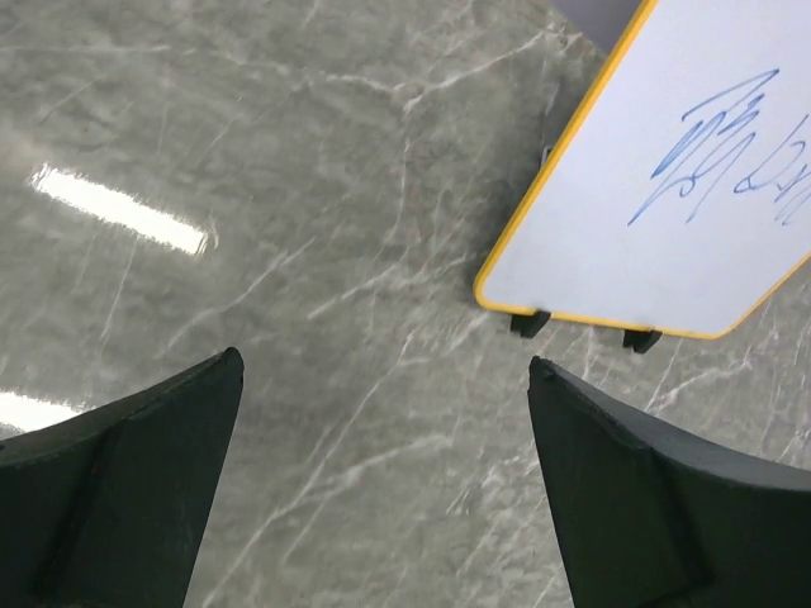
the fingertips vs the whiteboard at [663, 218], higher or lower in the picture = lower
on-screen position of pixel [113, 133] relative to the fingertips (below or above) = above
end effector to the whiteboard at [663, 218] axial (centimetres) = 22
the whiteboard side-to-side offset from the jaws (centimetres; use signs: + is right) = 21
